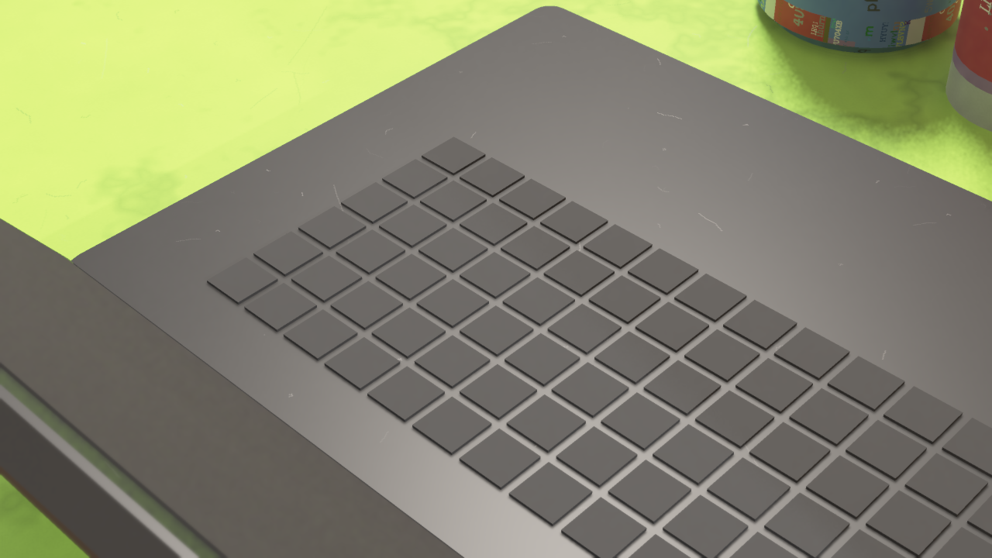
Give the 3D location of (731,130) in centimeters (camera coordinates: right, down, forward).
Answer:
(8.5, -5.4, 54.2)

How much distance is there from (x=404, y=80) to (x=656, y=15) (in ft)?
0.404

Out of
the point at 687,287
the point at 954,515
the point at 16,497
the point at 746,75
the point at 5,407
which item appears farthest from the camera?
the point at 746,75

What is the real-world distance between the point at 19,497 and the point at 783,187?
26.7 centimetres

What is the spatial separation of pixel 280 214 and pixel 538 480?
15.0 centimetres

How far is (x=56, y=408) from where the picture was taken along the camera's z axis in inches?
7.55

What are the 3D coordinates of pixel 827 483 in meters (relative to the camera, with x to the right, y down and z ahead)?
(0.090, 0.055, 0.408)

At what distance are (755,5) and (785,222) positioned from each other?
16.9cm

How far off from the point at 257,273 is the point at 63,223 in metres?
0.088

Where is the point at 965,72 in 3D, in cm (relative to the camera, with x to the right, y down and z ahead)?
(17.5, -7.7, 56.0)

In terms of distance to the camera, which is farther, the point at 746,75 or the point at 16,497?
the point at 746,75

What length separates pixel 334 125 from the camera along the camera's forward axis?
548mm

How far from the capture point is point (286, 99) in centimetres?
58.4

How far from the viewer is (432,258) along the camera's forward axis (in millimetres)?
486

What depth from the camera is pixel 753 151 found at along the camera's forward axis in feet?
1.744

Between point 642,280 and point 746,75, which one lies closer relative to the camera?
point 642,280

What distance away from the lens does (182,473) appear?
20.9cm

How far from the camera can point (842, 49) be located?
603 millimetres

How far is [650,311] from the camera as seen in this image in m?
0.465

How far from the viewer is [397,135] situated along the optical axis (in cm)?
54.3

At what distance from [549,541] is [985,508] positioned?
0.117 metres

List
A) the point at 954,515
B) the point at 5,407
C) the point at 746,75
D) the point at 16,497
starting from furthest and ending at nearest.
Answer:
the point at 746,75 > the point at 16,497 > the point at 954,515 > the point at 5,407
